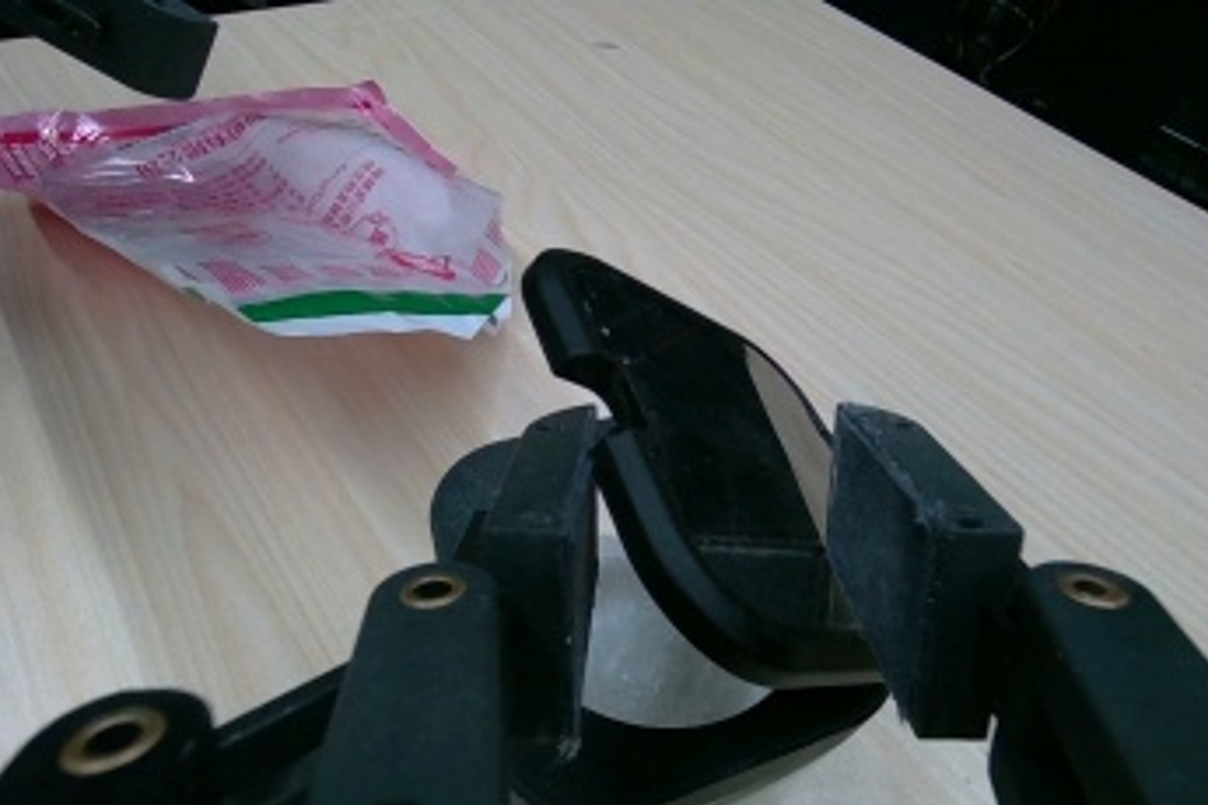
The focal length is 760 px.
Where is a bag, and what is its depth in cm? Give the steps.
Pixel: (260, 201)
Opposite edges: (35, 202), (497, 211)
Span in the image = sqrt((497 - 35)^2 + (211 - 202)^2) = 462 px
Real span: about 15.7 cm
Distance = focal length * real span / span in the image = 760 * 15.7 / 462 = 25.8 cm
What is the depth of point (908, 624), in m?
0.078
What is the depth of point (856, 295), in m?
0.340
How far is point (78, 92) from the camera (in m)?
0.354
